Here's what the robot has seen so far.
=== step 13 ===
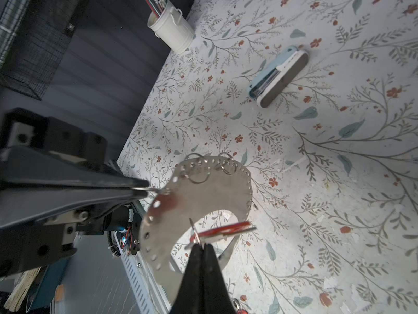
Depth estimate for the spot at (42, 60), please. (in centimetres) Approximately 46.8 cm.
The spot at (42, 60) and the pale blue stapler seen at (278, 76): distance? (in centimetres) Approximately 61.9 cm.
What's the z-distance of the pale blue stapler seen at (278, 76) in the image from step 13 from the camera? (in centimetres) Approximately 30.0 cm.
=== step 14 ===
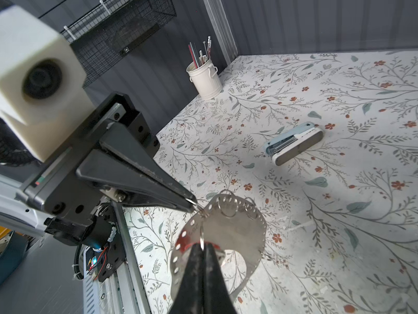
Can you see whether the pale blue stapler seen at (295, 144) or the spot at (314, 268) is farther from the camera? The pale blue stapler seen at (295, 144).
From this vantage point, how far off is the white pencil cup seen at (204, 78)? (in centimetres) Approximately 60.7 cm.
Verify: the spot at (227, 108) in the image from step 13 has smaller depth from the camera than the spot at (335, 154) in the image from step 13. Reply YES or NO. NO.
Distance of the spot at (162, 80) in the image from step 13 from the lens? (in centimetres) Approximately 61.7 cm.
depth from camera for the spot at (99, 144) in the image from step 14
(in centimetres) Approximately 12.9 cm.
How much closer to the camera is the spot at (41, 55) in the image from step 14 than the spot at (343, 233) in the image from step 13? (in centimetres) 14.9 cm.
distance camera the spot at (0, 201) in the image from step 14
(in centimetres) Approximately 30.8 cm.
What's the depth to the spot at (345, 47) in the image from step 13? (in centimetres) Approximately 27.5 cm.
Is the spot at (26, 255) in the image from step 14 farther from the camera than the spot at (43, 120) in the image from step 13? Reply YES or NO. YES.
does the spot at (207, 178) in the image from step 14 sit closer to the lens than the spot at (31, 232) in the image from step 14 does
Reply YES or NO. YES.
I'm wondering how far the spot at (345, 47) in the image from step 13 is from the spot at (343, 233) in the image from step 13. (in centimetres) Approximately 25.5 cm.
